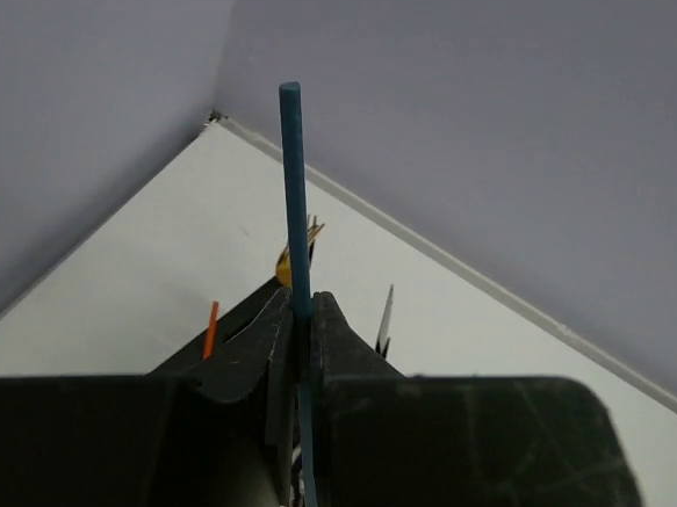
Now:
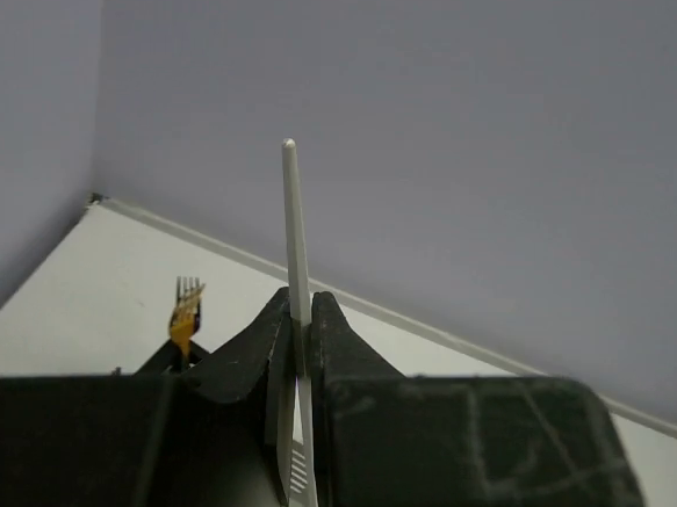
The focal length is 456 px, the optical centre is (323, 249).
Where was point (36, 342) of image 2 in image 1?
[143, 255]
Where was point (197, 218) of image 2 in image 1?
[313, 152]
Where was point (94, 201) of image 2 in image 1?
[213, 119]
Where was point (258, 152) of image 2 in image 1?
[393, 85]
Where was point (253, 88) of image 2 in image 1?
[403, 6]
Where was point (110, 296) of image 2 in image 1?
[217, 220]
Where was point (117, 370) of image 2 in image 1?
[216, 297]
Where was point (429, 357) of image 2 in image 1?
[541, 345]
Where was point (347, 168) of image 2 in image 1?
[495, 115]
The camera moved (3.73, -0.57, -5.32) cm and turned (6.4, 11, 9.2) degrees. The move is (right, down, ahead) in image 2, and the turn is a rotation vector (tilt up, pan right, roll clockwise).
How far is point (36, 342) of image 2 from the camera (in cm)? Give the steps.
In image 1: (143, 255)
Lens distortion: small
Corrected for the turn = (143, 255) rotated by (-6.4, -11, -9.2) degrees = (38, 349)
Shift in y = 349 - 342 = 7 px, too small to triangulate
Estimated depth ≈ 49.3 cm
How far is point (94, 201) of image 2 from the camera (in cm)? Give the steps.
In image 1: (213, 119)
Lens distortion: small
Corrected for the turn = (213, 119) rotated by (-6.4, -11, -9.2) degrees = (102, 192)
Shift in y = 192 - 201 = -9 px, too small to triangulate
Estimated depth ≈ 69.8 cm
